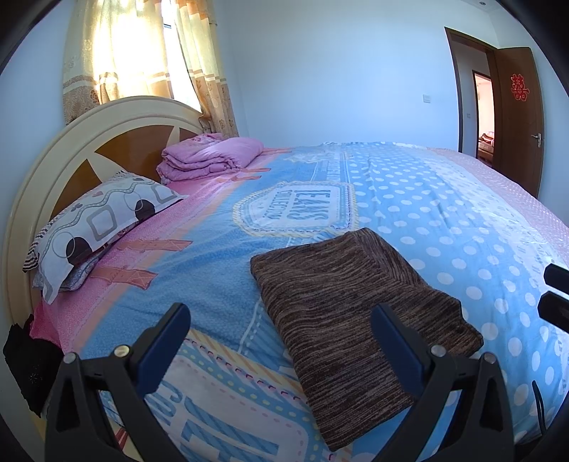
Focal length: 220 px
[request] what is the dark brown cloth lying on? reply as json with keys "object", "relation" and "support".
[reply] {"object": "dark brown cloth", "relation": "on", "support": "bed"}
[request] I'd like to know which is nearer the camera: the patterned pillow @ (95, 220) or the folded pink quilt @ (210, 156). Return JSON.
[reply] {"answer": "patterned pillow"}
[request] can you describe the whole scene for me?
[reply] it's a bedroom with pale blue walls, a curtained window and an open brown door with a red decoration on it. a big bed with a colorful patterned cover fills most of the view, with a pillow, a folded pinkish quilt and a crumpled dark brown cloth on it. black gripper parts show along the bottom and right edges.
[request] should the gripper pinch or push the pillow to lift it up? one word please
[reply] pinch
